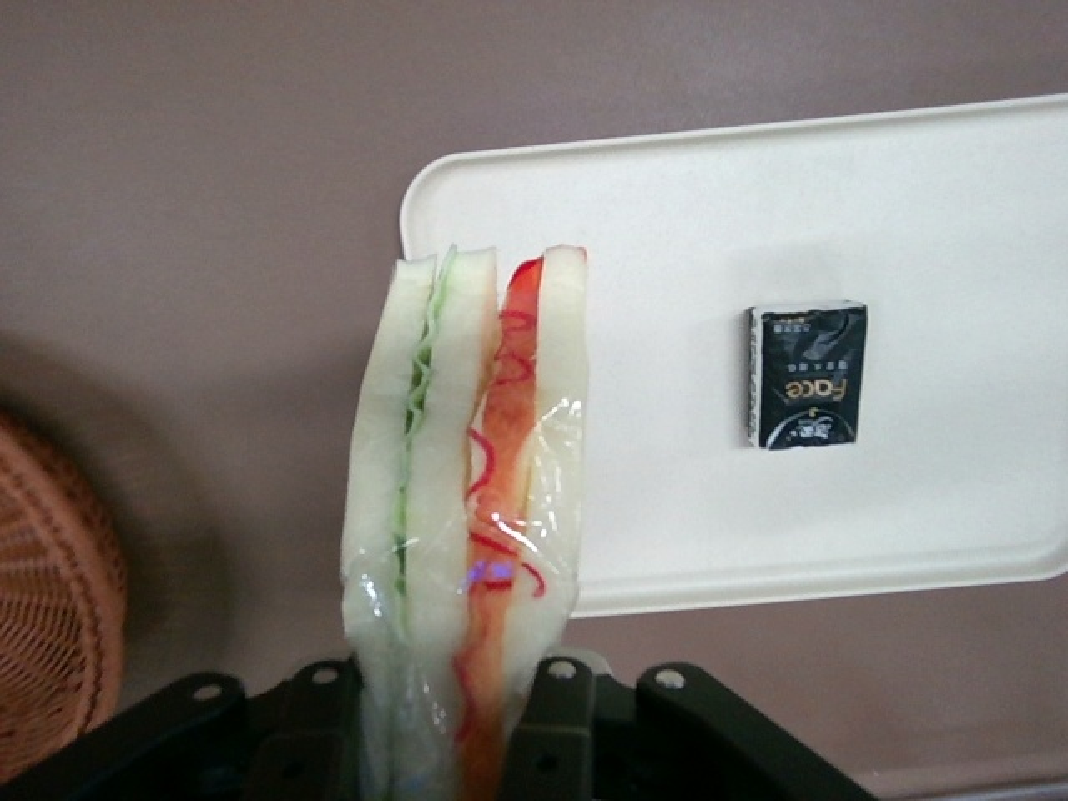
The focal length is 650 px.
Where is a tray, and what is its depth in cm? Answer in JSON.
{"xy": [933, 219], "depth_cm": 33.4}
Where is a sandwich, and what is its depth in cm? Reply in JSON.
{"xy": [469, 501], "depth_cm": 13.3}
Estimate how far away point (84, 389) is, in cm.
36.5
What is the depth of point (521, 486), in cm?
13.5
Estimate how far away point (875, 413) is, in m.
0.36
